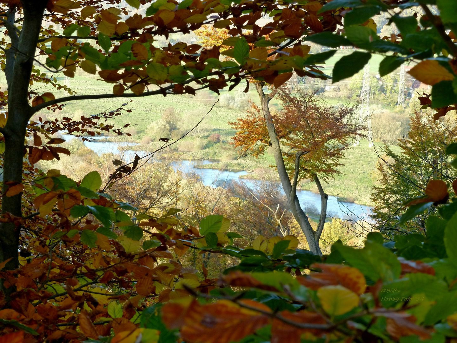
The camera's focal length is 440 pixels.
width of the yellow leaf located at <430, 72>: 0.037 meters
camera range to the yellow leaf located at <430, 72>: 0.677 meters
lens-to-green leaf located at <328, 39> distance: 0.682 meters
